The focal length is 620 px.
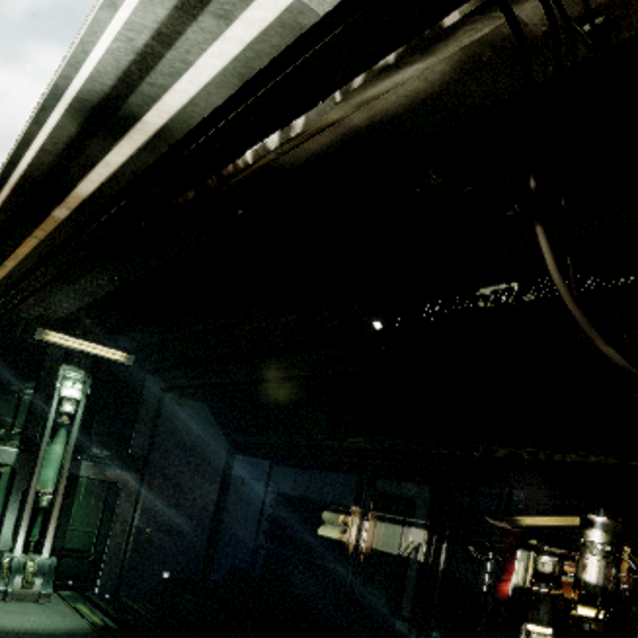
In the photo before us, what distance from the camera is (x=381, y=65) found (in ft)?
10.1

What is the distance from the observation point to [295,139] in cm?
406

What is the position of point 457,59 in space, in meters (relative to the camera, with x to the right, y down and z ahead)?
(0.69, -1.21, 3.25)

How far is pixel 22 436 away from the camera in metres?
11.3

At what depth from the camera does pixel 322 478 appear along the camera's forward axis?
12090 mm

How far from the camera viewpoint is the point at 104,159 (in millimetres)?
3643

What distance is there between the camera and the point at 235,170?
4.51 metres

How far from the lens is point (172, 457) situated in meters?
12.7

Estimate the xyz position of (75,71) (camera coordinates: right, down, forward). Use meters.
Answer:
(-0.98, -0.97, 2.94)

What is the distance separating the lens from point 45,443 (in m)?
11.1

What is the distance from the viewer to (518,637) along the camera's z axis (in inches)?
291

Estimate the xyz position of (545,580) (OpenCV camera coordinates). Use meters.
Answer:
(2.33, 2.70, 5.85)
